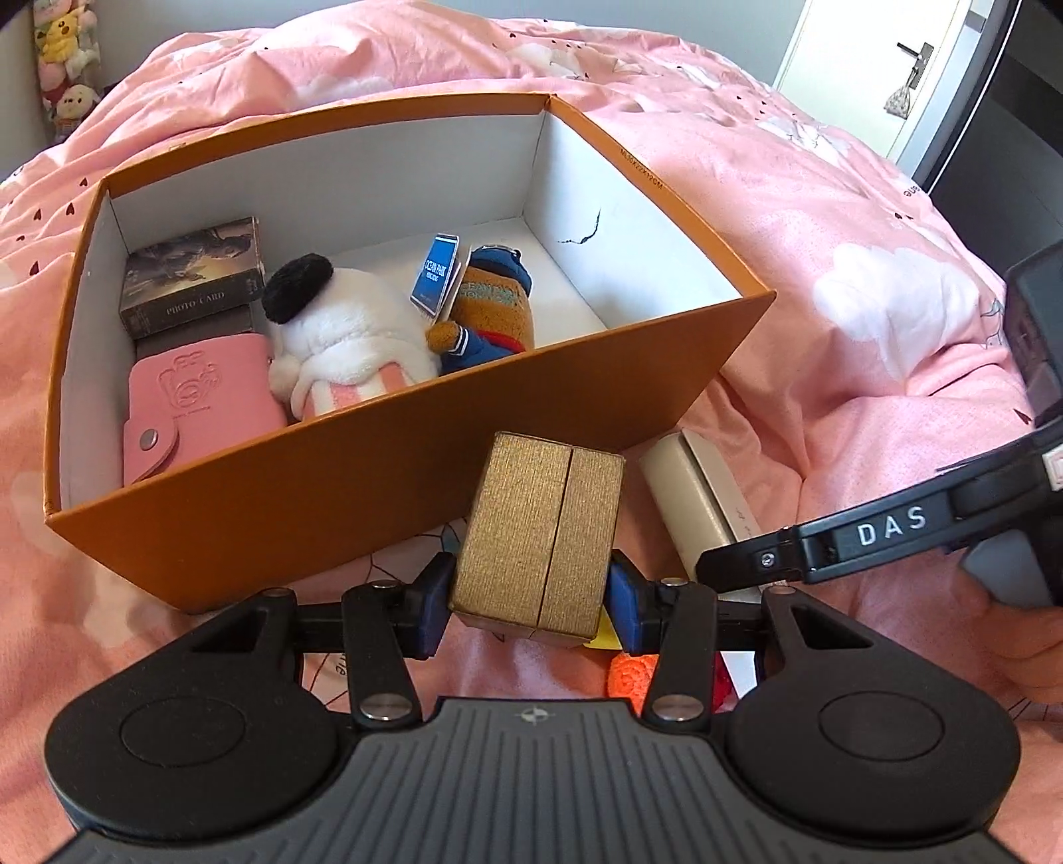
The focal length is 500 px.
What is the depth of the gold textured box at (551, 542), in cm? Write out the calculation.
True span ≈ 4.0 cm
Edges: (469, 526), (609, 554)
Span in pixels = √((609 − 469)² + (554 − 526)²) = 143 px
Depth = focal length × true span ÷ span in pixels = 500 × 4.0 ÷ 143 = 14.0 cm
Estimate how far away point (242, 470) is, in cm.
12.3
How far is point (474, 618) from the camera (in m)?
0.13
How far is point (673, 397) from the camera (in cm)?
24.3
